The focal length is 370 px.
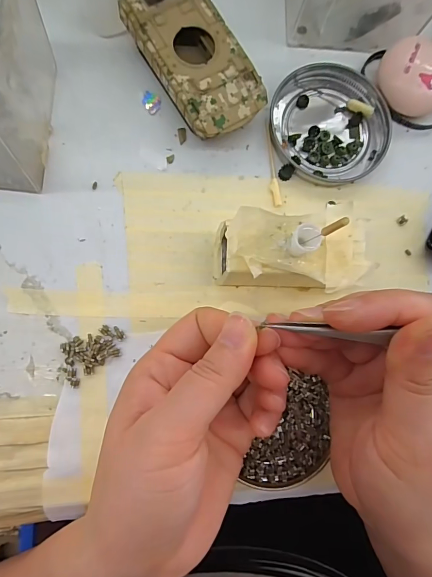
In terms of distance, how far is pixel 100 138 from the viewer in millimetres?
239

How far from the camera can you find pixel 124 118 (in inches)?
9.64

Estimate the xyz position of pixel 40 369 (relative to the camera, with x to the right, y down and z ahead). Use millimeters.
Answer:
(-102, 48, 205)

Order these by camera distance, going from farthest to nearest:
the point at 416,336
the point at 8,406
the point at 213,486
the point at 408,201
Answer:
the point at 408,201
the point at 8,406
the point at 213,486
the point at 416,336

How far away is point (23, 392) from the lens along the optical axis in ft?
0.661

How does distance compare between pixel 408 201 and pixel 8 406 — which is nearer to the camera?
pixel 8 406

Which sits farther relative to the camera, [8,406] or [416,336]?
[8,406]

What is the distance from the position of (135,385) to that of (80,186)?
0.446 feet

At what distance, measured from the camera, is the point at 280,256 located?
20.3 cm

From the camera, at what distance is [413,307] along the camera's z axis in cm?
13.3

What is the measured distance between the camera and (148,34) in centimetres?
23.1

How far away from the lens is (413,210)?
25.7 cm

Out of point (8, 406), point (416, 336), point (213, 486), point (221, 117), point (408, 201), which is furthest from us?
point (408, 201)

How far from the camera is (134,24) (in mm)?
232

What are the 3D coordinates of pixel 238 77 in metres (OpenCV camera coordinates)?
(0.013, -0.123, 0.234)

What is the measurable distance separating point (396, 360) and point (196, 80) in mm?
190

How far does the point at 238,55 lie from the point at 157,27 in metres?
0.050

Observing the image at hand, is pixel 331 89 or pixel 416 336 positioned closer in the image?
pixel 416 336

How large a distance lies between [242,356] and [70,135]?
7.21 inches

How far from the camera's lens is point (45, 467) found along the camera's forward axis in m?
0.190

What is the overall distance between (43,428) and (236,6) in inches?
11.91

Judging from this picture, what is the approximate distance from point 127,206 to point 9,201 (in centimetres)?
6.9

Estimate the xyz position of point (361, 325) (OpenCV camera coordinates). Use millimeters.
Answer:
(52, 14, 133)
